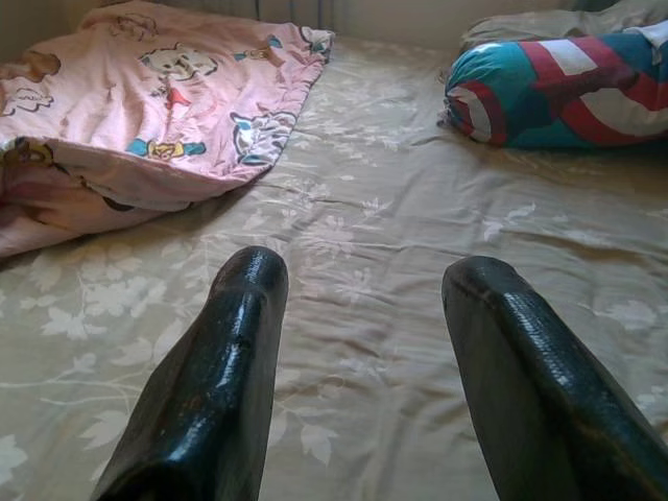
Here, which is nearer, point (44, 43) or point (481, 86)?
point (481, 86)

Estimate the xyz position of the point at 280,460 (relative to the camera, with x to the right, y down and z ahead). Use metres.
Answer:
(-0.048, 0.195, 0.383)

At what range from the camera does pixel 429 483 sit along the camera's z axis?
1.243 ft

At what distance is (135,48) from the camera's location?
3.394ft

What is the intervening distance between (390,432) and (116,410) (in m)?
0.27

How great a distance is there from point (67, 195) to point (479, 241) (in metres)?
0.59

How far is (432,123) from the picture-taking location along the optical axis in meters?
0.93

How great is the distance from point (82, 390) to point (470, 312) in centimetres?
44.7

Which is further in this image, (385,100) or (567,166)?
(385,100)

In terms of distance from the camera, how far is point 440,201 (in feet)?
2.35

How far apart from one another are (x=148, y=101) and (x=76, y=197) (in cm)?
35.7

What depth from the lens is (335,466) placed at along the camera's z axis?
383 mm

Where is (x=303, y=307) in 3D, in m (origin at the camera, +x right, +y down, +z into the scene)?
(-0.037, 0.072, 0.522)

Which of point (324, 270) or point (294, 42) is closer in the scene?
point (324, 270)

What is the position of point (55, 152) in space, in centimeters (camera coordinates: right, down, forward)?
(-35.0, -12.2, 52.7)

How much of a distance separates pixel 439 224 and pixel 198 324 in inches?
24.80

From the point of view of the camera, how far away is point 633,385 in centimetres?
47.2

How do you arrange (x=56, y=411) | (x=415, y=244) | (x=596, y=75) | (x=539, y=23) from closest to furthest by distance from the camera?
(x=56, y=411) → (x=415, y=244) → (x=596, y=75) → (x=539, y=23)

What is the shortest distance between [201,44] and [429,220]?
823 mm

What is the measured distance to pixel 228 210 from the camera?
2.122 ft

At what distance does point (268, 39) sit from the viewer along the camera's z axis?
1129 mm

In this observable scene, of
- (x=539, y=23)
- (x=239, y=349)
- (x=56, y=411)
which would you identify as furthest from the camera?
(x=539, y=23)

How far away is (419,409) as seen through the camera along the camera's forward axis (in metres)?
0.43
